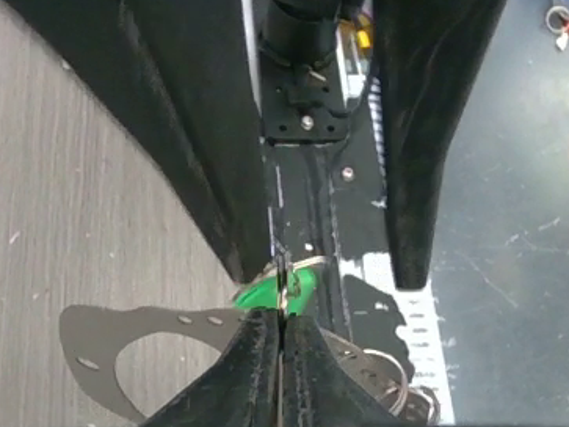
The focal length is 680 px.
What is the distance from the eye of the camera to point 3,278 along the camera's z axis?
1.550 feet

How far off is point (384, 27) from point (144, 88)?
0.036m

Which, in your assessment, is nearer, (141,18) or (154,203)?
(141,18)

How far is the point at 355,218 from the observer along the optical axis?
53.4cm

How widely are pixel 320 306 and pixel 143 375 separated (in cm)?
13.5

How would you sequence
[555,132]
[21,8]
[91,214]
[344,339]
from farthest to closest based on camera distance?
[555,132]
[91,214]
[344,339]
[21,8]

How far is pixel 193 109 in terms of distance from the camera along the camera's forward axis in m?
0.110

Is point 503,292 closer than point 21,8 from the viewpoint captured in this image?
No

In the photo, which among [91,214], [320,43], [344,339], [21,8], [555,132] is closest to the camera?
[21,8]

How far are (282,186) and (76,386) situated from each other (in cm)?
21.6

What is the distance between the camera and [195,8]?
0.113 metres

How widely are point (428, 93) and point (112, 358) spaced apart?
39.9cm

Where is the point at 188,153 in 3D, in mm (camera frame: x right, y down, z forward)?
(-16, -10, 113)

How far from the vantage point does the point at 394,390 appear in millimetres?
470

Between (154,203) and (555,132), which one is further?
(555,132)

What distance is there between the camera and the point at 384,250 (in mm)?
524

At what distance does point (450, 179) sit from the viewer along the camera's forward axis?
0.564m

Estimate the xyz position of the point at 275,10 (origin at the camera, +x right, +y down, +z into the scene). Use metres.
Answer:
(-0.008, -0.162, 0.548)

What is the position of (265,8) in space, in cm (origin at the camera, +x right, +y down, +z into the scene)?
(-1.6, -17.5, 58.7)

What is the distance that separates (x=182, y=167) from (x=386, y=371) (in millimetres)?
391

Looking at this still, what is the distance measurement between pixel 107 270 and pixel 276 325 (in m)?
0.375

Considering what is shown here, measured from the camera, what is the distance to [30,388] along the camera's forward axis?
439 mm

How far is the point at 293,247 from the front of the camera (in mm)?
516
